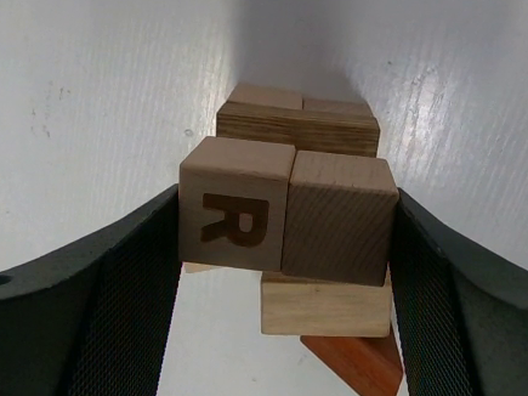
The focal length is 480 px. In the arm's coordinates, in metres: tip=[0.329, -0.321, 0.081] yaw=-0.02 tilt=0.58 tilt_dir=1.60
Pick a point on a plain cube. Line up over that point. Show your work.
Plain cube: pixel (339, 216)
Where the gripper would land: (286, 194)
Offset right in the image ≈ 0.016 m
Offset up in the image ≈ 0.002 m
Image right, in the arm's axes = (cos(yaw), sin(yaw)) = (cos(-0.02), sin(-0.02)) = (1.000, -0.020)
Image up, in the arm's axes = (-sin(yaw), cos(yaw)) = (0.020, 1.000)
Move = offset right × image right + offset up × image up = 0.016 × (1.000, -0.020) + 0.002 × (0.020, 1.000) = (0.016, 0.002) m
Goal = tip + move = (0.329, -0.321) + (0.016, 0.002) = (0.345, -0.319) m
Distance to move = √(0.016² + 0.002²) = 0.016 m
Lined up to begin with (within 0.02 m)? 0.016 < 0.02, so yes
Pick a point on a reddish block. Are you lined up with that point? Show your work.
Reddish block: pixel (358, 368)
Where the gripper would land: (286, 194)
Offset right in the image ≈ 0.030 m
Offset up in the image ≈ -0.112 m
Image right, in the arm's axes = (cos(yaw), sin(yaw)) = (cos(-0.02), sin(-0.02)) = (1.000, -0.020)
Image up, in the arm's axes = (-sin(yaw), cos(yaw)) = (0.020, 1.000)
Move = offset right × image right + offset up × image up = 0.030 × (1.000, -0.020) + (-0.112) × (0.020, 1.000) = (0.028, -0.113) m
Goal = tip + move = (0.329, -0.321) + (0.028, -0.113) = (0.357, -0.434) m
Distance to move = √(0.028² + (-0.113)²) = 0.116 m
Lined up (within 0.02 m)? 0.116 ≥ 0.02, so no
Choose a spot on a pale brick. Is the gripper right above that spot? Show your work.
Pale brick: pixel (327, 305)
Where the gripper would land: (286, 194)
Offset right in the image ≈ 0.013 m
Offset up in the image ≈ -0.074 m
Image right, in the arm's axes = (cos(yaw), sin(yaw)) = (cos(-0.02), sin(-0.02)) = (1.000, -0.020)
Image up, in the arm's axes = (-sin(yaw), cos(yaw)) = (0.020, 1.000)
Move = offset right × image right + offset up × image up = 0.013 × (1.000, -0.020) + (-0.074) × (0.020, 1.000) = (0.012, -0.074) m
Goal = tip + move = (0.329, -0.321) + (0.012, -0.074) = (0.341, -0.395) m
Distance to move = √(0.012² + (-0.074)²) = 0.075 m
Lined up (within 0.02 m)? 0.075 ≥ 0.02, so no
